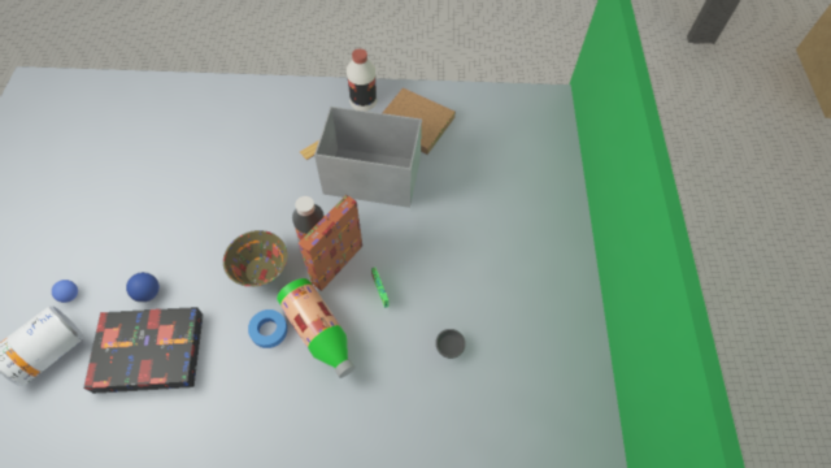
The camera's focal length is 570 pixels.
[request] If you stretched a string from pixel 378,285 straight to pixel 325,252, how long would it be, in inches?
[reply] 4 in
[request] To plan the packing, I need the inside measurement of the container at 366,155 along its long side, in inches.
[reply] 7 in
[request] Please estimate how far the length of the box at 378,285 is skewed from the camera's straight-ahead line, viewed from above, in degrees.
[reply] 23°
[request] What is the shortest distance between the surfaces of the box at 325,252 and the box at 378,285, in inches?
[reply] 2 in
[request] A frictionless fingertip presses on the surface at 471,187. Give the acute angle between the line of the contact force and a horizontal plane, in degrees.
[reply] 90°
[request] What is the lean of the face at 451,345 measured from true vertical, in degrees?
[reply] 89°
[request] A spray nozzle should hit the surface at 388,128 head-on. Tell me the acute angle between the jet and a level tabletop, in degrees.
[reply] 0°
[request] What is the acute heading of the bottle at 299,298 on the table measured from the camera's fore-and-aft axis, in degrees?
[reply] 37°
